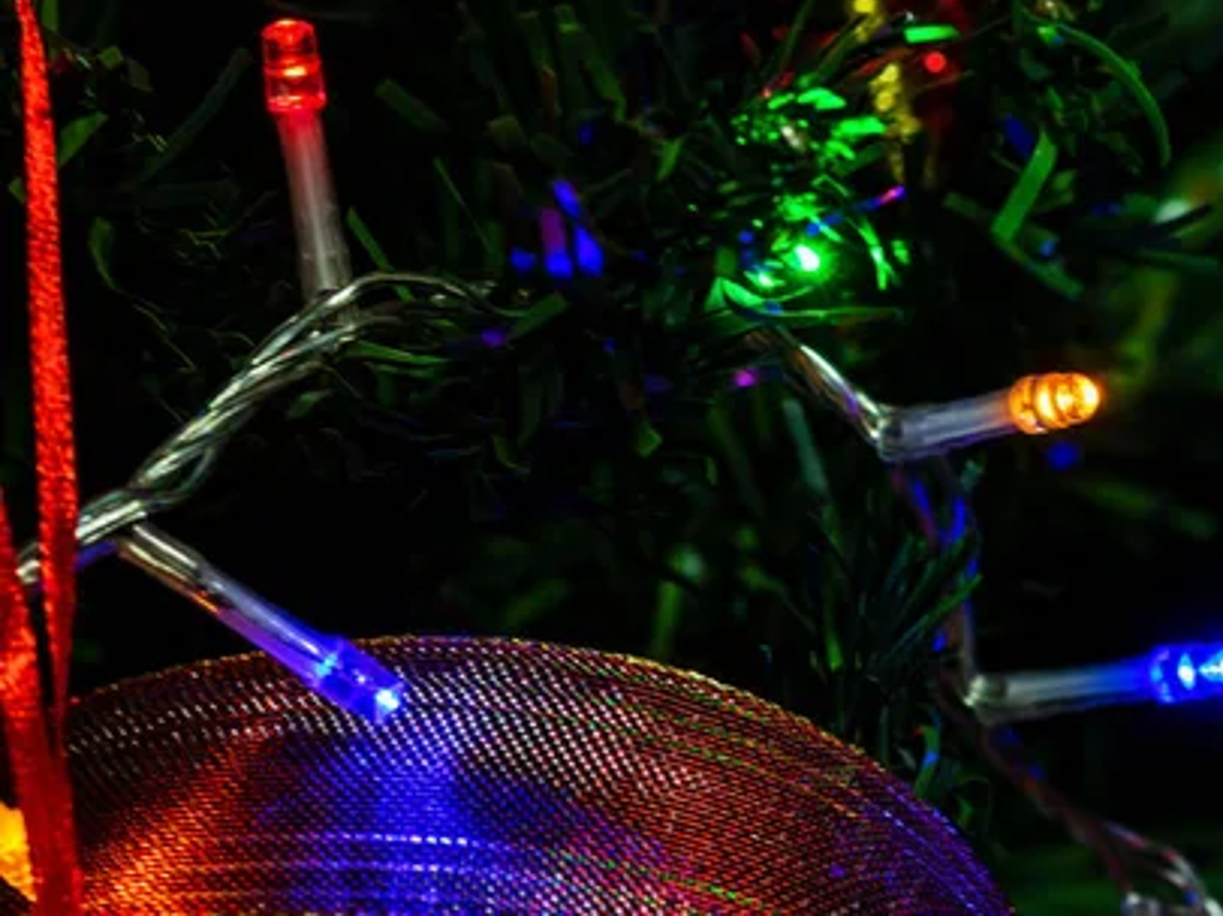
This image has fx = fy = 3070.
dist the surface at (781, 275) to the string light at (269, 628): 7.3 cm
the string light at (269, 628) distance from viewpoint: 30.9 cm
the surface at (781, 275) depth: 34.8 cm
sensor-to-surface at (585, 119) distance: 32.0 cm
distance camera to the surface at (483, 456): 33.4 cm
